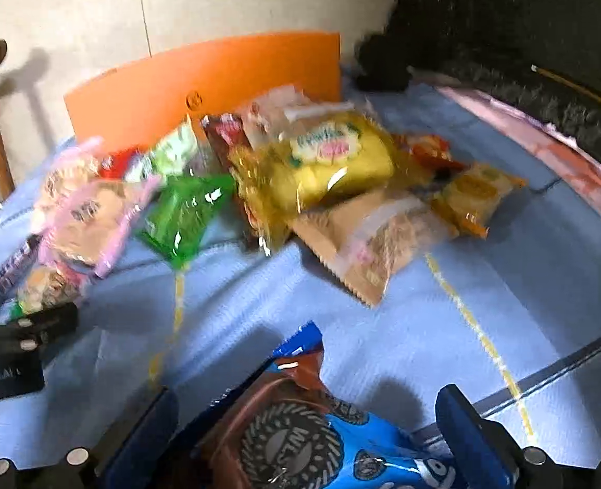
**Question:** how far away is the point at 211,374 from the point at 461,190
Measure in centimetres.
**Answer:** About 19.6 centimetres.

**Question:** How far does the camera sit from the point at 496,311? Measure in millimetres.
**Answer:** The depth is 151 millimetres.

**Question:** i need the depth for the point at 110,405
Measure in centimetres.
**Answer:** Maybe 12.3 centimetres.

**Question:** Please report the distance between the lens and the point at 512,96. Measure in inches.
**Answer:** Approximately 13.1 inches.

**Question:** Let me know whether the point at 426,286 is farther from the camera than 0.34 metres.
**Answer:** no

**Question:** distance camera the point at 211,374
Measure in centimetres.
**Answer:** About 13.8 centimetres from the camera.

